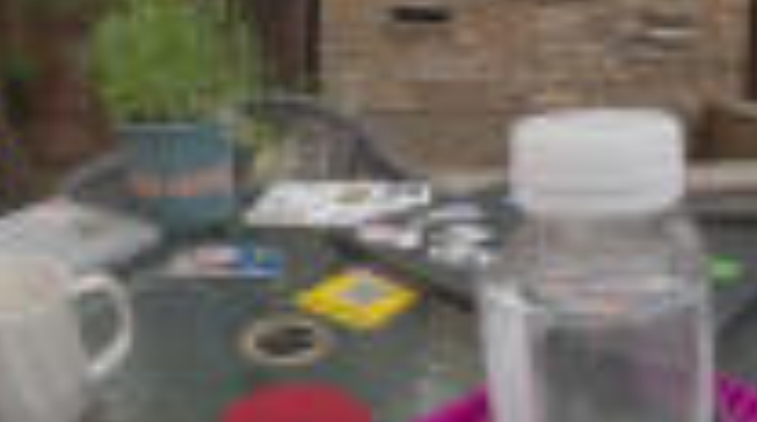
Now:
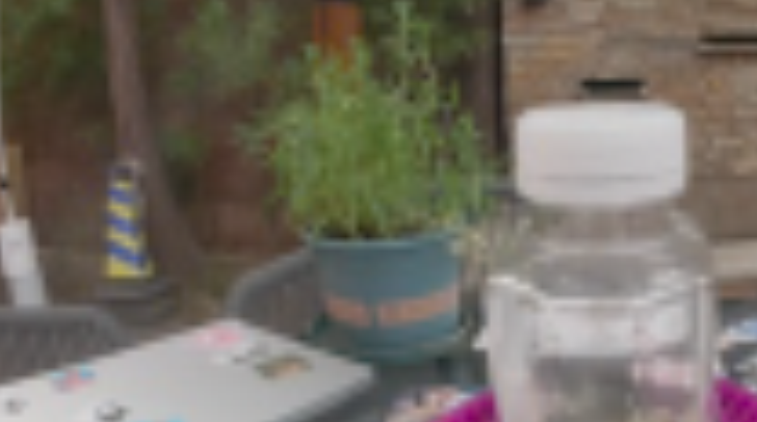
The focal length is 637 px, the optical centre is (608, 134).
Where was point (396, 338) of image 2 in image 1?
[181, 207]
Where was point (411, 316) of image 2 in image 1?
[193, 189]
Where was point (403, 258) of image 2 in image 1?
[188, 139]
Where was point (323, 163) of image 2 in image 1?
[132, 62]
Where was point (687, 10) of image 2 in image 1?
out of view
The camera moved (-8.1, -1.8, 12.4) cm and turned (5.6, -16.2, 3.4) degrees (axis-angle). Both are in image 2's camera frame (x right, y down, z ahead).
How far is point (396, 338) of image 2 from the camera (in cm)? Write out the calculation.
In image 1: (181, 207)
Lens distortion: too large to triangulate
Depth ≈ 49.1 cm
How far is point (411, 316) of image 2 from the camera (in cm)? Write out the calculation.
In image 1: (193, 189)
Lens distortion: too large to triangulate
Depth ≈ 49.7 cm
